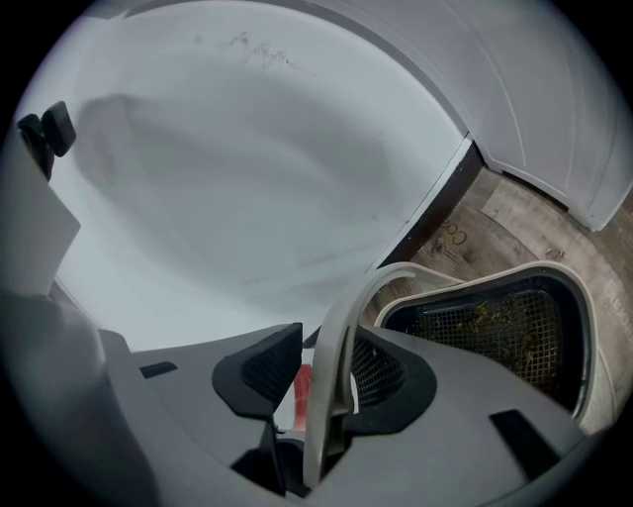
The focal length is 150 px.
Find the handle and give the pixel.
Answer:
(341,336)

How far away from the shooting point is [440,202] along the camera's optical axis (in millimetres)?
262

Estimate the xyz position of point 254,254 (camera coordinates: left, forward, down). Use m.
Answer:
(0.138, 0.299, 0.008)

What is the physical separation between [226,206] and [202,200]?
44 mm

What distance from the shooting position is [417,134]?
18.5cm

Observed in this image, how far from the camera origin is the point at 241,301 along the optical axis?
393 mm

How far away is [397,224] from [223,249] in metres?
0.371

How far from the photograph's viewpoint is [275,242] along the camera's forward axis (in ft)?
0.946

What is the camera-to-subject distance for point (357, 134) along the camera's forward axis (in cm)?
18.6

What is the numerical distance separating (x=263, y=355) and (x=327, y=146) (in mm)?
249

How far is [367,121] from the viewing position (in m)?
0.174

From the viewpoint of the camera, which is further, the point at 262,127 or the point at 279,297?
the point at 279,297

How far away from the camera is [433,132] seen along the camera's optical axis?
181mm

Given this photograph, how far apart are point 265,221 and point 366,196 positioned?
0.187m

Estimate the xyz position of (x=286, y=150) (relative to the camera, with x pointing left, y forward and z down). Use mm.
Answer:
(49, 190, -145)

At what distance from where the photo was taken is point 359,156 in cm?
20.9

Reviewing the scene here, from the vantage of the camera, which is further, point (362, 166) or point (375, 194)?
point (375, 194)

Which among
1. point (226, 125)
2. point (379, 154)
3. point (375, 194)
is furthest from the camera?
point (375, 194)
